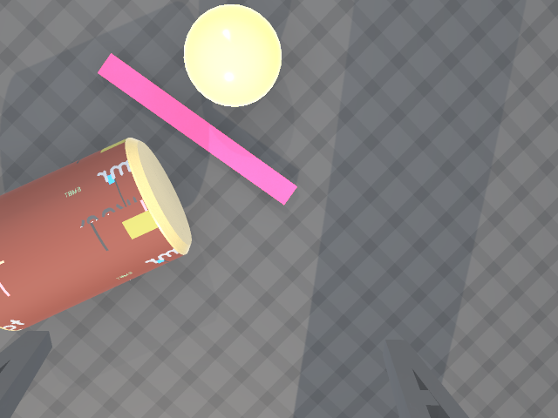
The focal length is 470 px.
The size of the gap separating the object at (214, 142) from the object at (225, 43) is 1.6 cm.
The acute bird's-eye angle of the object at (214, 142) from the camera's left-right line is 36°.
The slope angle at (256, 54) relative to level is 29°.
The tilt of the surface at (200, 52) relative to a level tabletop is 37°.
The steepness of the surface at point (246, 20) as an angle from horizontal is 36°.
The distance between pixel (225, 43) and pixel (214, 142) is 7.1 cm.
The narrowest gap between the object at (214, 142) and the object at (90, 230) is 2.2 cm.
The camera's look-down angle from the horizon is 83°.
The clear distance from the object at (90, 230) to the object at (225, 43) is 4.4 cm.
